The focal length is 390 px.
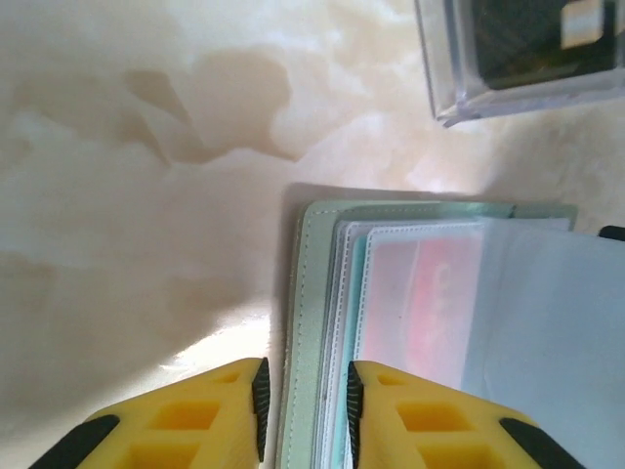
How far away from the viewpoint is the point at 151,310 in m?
0.095

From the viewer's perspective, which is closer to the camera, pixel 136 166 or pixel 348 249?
pixel 136 166

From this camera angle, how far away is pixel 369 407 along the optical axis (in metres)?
0.070

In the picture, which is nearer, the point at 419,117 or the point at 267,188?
the point at 267,188

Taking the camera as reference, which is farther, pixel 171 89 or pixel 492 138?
pixel 492 138

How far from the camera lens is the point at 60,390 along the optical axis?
0.290ft

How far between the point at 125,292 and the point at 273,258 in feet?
0.130

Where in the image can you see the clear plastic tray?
[459,98]

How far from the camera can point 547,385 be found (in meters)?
0.134

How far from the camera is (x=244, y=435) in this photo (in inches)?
2.75

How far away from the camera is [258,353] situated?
4.51 inches

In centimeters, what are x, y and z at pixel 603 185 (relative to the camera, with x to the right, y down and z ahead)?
(16.2, -2.9, 20.8)

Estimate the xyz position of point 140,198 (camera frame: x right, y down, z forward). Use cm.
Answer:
(-3.8, -0.9, 8.8)

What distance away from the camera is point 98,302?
0.088 meters

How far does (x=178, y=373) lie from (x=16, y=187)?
5.9cm

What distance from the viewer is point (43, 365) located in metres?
0.085

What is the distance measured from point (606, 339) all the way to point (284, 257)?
101 mm

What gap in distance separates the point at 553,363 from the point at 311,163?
10.8 cm
